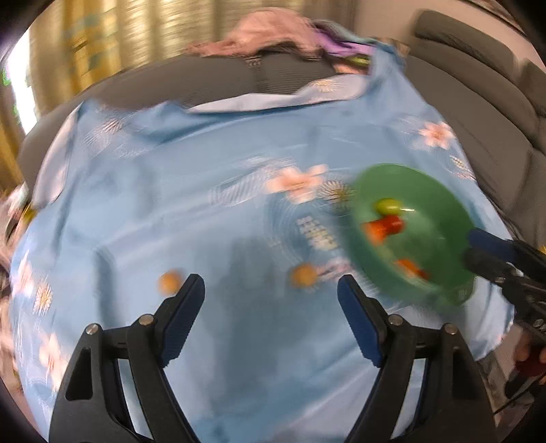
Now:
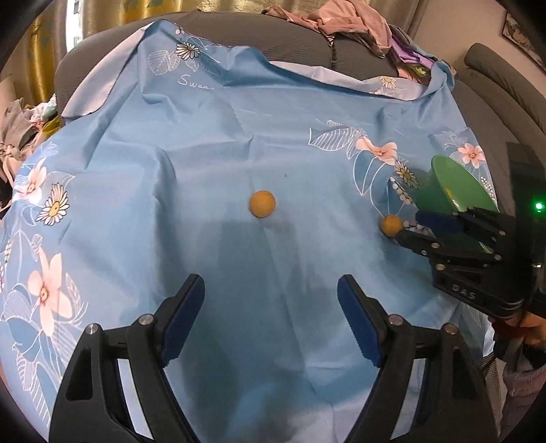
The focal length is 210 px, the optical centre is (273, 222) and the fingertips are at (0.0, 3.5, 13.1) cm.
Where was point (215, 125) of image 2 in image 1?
[135, 209]
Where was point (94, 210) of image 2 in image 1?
[68, 300]
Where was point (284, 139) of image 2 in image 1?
[191, 208]
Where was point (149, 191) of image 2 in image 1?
[93, 288]
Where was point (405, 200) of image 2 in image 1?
[320, 241]
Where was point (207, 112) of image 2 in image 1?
[131, 194]
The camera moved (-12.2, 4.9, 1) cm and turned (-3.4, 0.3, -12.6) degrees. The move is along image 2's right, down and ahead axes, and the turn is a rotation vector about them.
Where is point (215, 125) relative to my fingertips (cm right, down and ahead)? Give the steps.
In image 1: (135, 209)
Lens distortion: too large to triangulate
Depth ≈ 23.2 cm
Right of the camera ≈ -7.1 cm
Down from the camera ≈ -12.0 cm
From the fingertips = (right, down, depth) - fingertips = (-7.1, -12.0, 23.2) - (0.0, 3.5, 13.1) = (-7.1, -15.5, 10.1) cm
Between the fingers? no
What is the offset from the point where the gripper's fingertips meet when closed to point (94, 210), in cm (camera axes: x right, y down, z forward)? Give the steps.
In image 1: (68, 300)
Lens distortion: too large to triangulate
Depth ≈ 16.5 cm
Right of the camera ≈ -19.6 cm
Down from the camera ≈ -1.4 cm
From the fingertips = (right, down, depth) - fingertips = (-19.6, -1.4, 16.5) - (0.0, 3.5, 13.1) = (-19.6, -4.9, 3.4) cm
Between the fingers? no
